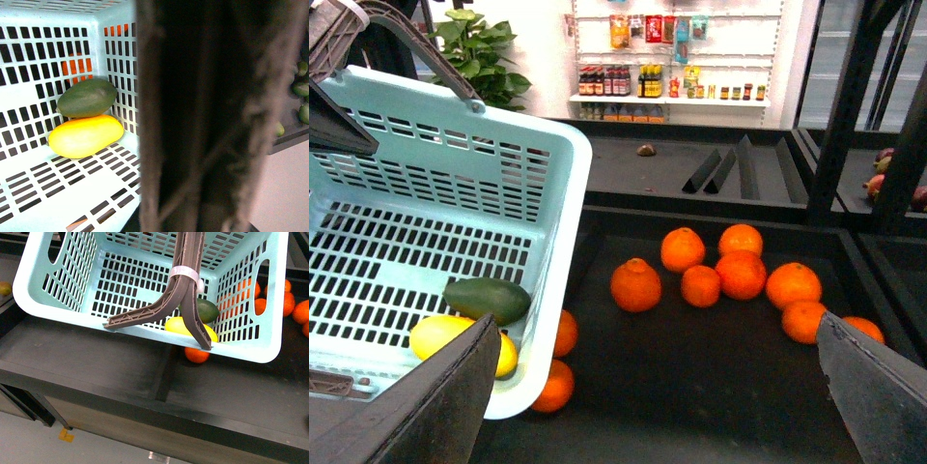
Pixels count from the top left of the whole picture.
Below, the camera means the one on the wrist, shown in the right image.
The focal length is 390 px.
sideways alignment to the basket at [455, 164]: left: 20.4 cm
